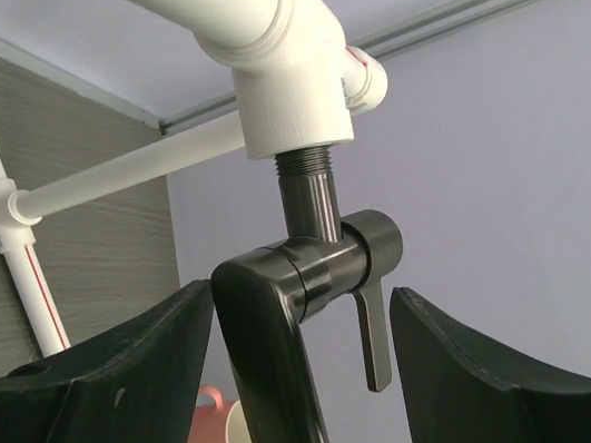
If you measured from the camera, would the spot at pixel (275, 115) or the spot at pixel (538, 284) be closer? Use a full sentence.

Comparing the spot at pixel (275, 115) with the spot at pixel (538, 284), the nearer to the camera is the spot at pixel (275, 115).

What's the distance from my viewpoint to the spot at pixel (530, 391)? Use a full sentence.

From the viewpoint of this photo, the spot at pixel (530, 391) is 5.3 centimeters away.

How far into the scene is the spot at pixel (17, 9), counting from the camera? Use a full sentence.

The camera sees the spot at pixel (17, 9) at a depth of 48.2 centimeters.

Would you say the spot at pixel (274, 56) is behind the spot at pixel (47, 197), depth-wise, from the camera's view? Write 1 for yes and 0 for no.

0

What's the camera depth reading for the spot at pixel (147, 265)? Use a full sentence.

Seen from the camera, the spot at pixel (147, 265) lies at a depth of 61.5 centimeters.

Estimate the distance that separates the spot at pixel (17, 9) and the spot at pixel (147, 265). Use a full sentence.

The spot at pixel (17, 9) and the spot at pixel (147, 265) are 33.2 centimeters apart.

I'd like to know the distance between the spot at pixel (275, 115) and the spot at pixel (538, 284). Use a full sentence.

distance from the spot at pixel (275, 115) to the spot at pixel (538, 284) is roughly 49.9 centimeters

